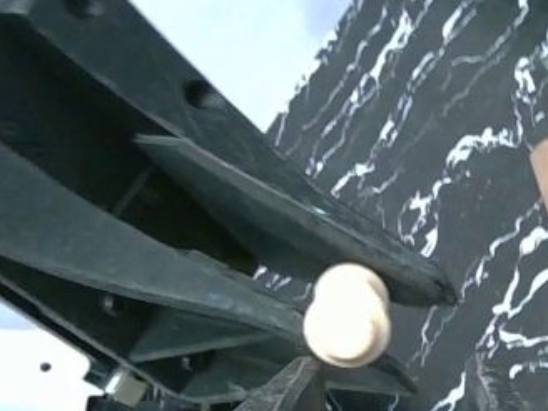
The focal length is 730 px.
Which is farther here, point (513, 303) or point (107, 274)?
point (513, 303)

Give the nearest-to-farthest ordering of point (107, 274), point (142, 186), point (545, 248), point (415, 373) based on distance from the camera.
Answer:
point (107, 274), point (142, 186), point (545, 248), point (415, 373)

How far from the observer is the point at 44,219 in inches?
6.66

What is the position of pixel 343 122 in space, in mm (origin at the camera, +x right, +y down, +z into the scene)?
(63, -73, 657)

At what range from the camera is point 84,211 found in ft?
0.561

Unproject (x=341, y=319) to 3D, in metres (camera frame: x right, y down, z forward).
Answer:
(0.014, 0.024, 0.150)

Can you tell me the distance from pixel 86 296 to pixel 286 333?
56 millimetres

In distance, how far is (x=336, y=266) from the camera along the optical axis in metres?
0.180

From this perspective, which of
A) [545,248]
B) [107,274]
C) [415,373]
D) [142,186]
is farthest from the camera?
[415,373]

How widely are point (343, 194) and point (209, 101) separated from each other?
437 mm

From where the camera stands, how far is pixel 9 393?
471mm

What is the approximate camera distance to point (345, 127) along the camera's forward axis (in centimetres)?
65.4

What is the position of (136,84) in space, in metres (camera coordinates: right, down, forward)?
(-0.031, -0.027, 0.183)

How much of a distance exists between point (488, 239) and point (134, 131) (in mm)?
341

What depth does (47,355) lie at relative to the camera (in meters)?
0.482

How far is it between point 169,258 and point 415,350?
0.352 m

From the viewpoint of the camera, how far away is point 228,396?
0.700 feet

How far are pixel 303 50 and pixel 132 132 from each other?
629mm

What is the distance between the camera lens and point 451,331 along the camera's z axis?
1.546 ft

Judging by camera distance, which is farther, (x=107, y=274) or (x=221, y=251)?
(x=221, y=251)

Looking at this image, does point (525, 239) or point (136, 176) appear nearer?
point (136, 176)

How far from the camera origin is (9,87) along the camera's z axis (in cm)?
18.2

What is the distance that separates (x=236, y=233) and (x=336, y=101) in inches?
19.59
